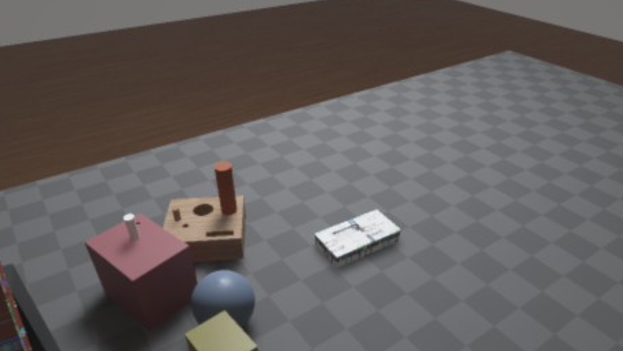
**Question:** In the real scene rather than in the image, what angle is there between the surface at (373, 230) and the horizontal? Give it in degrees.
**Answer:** 0

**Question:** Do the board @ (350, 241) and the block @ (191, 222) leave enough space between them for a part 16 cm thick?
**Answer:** No

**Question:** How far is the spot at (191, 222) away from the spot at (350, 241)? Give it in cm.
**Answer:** 21

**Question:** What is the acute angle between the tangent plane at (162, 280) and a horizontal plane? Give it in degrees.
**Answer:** 90

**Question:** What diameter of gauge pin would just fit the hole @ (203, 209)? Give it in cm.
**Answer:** 3

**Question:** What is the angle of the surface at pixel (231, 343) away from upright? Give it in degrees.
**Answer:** 90

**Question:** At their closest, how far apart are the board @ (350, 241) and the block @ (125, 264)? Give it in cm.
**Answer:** 16

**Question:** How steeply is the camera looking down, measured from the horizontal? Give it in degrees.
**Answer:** 32

